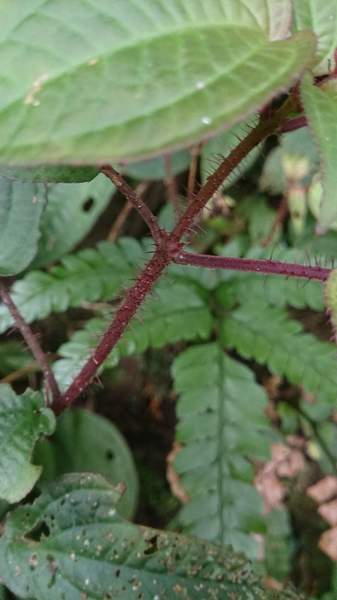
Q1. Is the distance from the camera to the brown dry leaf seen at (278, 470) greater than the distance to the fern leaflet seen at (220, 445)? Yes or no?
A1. yes

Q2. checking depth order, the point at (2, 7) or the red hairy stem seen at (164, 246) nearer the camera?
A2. point at (2, 7)

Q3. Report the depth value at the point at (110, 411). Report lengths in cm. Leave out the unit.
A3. 26.7

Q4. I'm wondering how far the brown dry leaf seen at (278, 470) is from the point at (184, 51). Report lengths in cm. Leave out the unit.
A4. 21.0

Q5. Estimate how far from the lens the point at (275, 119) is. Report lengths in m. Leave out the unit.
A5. 0.128

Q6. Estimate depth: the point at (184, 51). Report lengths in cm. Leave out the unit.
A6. 10.2

